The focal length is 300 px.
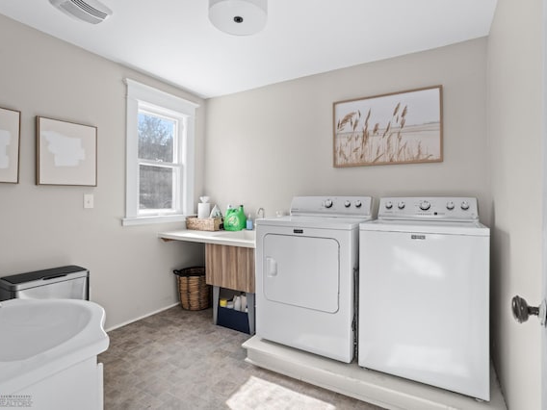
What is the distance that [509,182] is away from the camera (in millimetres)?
1543

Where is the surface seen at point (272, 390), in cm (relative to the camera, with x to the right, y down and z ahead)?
(-1, 121, 198)

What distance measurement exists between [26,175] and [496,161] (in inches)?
127

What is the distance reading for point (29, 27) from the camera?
2.26 metres

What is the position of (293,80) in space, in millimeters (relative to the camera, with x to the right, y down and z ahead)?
(204, -1267, 3087)

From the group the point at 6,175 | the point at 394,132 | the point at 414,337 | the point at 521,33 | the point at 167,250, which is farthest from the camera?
the point at 167,250

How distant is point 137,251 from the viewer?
120 inches

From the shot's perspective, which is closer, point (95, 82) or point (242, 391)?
point (242, 391)

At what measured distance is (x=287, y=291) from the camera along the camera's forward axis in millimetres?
2191

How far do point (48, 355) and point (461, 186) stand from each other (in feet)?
8.51

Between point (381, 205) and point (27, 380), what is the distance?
7.55ft

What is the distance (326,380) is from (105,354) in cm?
171

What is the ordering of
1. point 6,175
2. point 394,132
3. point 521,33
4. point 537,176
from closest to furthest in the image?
point 537,176, point 521,33, point 6,175, point 394,132

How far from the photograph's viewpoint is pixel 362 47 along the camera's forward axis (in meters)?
2.44

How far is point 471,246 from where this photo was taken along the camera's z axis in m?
1.65

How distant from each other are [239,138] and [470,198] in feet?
7.75

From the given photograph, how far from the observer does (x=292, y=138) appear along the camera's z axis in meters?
3.11

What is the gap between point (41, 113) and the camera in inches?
92.0

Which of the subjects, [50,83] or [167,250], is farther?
[167,250]

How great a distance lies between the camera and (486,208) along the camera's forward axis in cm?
222

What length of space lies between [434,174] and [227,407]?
7.29 ft

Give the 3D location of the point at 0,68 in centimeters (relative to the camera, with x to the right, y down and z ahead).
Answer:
(-185, -93, 213)

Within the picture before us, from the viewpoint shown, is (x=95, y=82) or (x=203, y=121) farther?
(x=203, y=121)
